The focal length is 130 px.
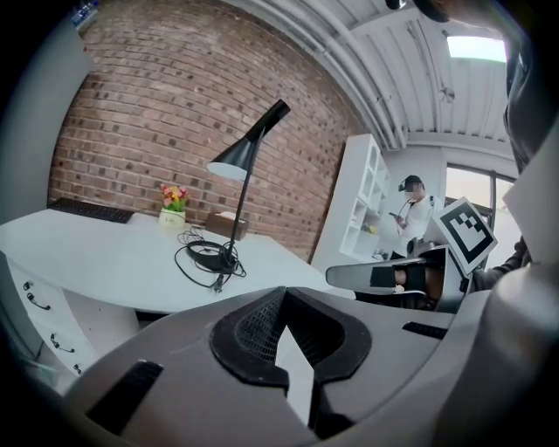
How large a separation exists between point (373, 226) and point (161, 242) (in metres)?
2.086

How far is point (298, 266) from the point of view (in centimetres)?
56.4

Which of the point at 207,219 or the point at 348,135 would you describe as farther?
the point at 348,135

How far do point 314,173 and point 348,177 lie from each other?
0.338 meters

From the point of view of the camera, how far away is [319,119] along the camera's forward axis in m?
0.977

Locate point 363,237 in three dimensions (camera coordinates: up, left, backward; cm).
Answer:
(-15.2, -84.2, -126.1)

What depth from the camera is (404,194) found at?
1615 millimetres

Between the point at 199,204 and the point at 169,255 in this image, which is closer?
the point at 169,255

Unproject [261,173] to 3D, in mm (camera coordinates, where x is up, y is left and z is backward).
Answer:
(334, 145, -839)

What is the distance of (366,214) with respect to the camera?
1875mm

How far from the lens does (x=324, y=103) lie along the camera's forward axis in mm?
962

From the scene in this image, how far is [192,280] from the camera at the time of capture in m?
0.263

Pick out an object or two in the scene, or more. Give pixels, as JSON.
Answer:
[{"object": "person", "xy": [412, 210]}, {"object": "lamp", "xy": [240, 175]}]

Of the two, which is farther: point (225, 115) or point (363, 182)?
point (363, 182)

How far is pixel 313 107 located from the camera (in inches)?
35.82

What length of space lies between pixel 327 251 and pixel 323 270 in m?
0.185

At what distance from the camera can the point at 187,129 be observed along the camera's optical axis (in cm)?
52.3

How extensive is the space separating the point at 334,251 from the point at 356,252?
0.345m
